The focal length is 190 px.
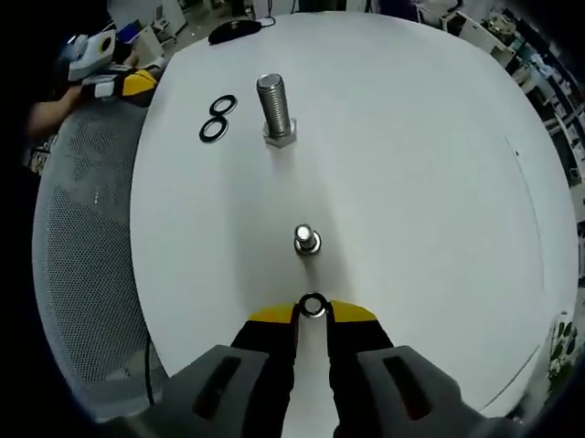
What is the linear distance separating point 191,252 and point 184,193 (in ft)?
0.195

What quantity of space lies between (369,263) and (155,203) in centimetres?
22.3

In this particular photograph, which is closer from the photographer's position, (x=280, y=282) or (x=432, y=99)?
(x=280, y=282)

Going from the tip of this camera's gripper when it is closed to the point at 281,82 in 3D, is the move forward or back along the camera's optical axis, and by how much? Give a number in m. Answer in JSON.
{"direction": "back", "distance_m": 0.020}

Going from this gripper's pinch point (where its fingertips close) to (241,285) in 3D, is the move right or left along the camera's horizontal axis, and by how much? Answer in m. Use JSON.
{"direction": "left", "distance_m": 0.062}

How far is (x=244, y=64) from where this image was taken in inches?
8.19

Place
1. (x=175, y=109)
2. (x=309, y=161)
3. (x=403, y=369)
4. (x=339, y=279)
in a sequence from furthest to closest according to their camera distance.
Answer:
(x=175, y=109)
(x=309, y=161)
(x=339, y=279)
(x=403, y=369)

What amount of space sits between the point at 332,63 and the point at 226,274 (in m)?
0.283

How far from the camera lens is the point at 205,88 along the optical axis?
0.660 ft

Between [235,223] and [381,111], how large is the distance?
188mm

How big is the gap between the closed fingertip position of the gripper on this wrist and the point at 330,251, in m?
0.036

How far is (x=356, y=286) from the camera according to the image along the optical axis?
141 mm

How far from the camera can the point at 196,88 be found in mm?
203

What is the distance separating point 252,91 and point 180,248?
0.193 meters

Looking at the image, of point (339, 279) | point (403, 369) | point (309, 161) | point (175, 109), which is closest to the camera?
point (403, 369)

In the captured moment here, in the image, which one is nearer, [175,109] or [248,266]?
[248,266]

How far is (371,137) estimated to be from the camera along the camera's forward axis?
0.168m

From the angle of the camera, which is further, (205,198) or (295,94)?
(295,94)

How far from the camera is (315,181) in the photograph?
16.1 centimetres

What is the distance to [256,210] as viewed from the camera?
158 millimetres

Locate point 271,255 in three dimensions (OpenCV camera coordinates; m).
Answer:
(-0.025, 0.030, 0.149)

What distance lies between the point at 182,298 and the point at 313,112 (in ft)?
0.741

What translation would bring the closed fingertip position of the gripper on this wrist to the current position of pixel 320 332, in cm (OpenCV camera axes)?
(0.2, 3.7, 0.7)

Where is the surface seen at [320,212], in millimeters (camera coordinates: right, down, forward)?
(13, -4, 155)

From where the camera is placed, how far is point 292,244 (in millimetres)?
150

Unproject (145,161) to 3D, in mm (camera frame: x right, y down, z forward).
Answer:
(-207, -73, 180)

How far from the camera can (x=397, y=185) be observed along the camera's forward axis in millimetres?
156
